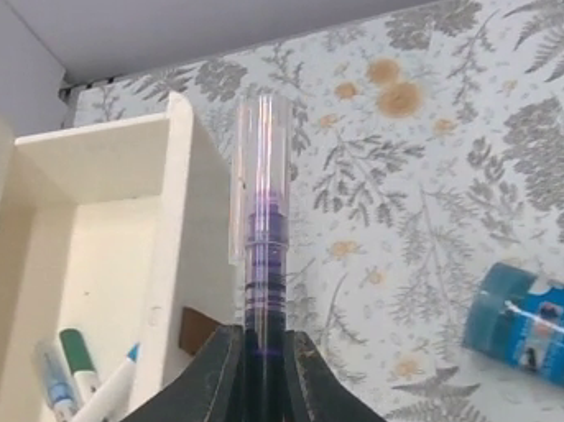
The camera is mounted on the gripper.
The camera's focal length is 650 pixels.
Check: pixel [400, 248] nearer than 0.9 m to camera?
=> Yes
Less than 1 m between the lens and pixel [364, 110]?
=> Yes
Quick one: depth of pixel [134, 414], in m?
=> 0.091 m
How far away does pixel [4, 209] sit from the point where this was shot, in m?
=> 0.412 m
